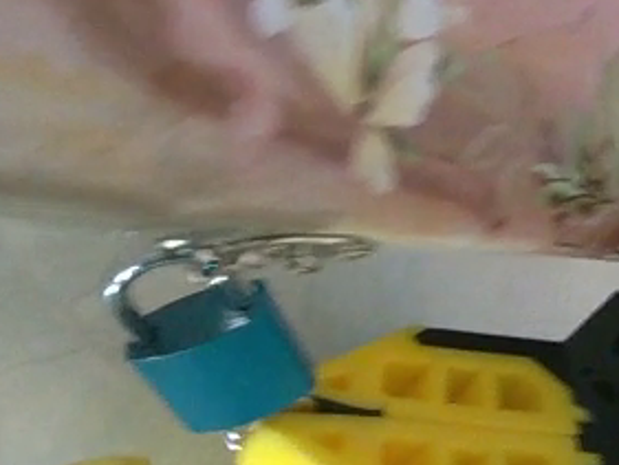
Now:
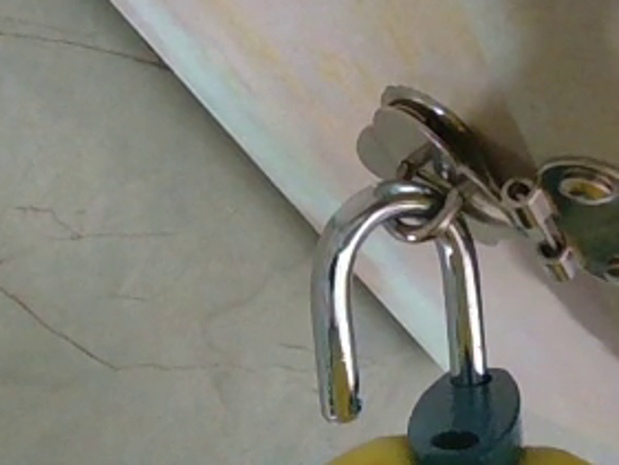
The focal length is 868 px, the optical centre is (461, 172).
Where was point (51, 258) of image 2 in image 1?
out of view
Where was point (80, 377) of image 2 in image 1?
out of view
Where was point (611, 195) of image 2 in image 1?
moved
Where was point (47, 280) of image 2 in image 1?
out of view
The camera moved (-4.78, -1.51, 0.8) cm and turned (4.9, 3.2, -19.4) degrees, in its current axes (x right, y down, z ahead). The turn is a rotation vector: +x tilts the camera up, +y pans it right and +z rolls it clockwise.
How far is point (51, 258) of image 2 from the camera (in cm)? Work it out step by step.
Same point in image 1: out of view, so can't triangulate
Estimated depth: about 12.9 cm
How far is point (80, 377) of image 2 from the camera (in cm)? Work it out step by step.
Same point in image 1: out of view, so can't triangulate
Estimated depth: about 13.8 cm
